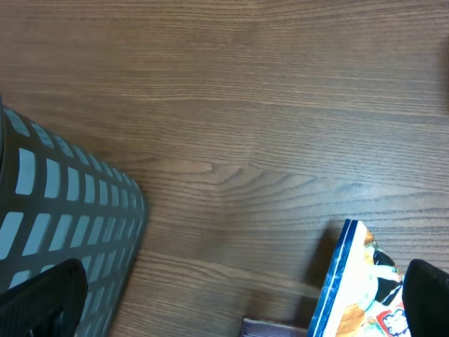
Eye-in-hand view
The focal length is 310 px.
tool tip to the grey plastic basket at <42, 207> along axis - 85 millimetres
the grey plastic basket at <42, 207> left-right relation to gripper - Left
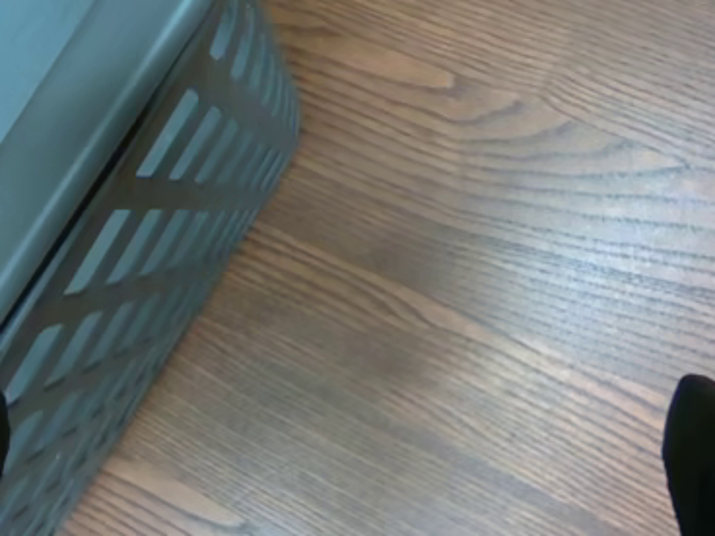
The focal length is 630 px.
tool tip to the grey plastic basket at <0, 98> along axis - 307 millimetres
the grey plastic basket at <0, 98> left-right relation to gripper - Left
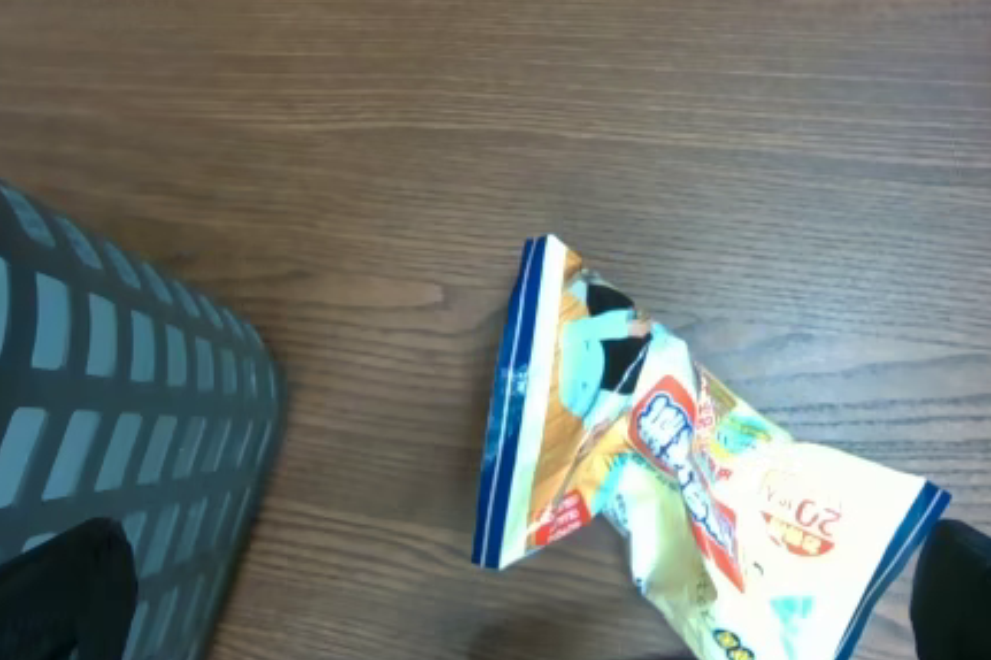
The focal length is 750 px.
tool tip to the grey plastic basket at <26, 392> along axis - 85 millimetres
the snack bag at <776, 527> left-right relation to gripper - Right
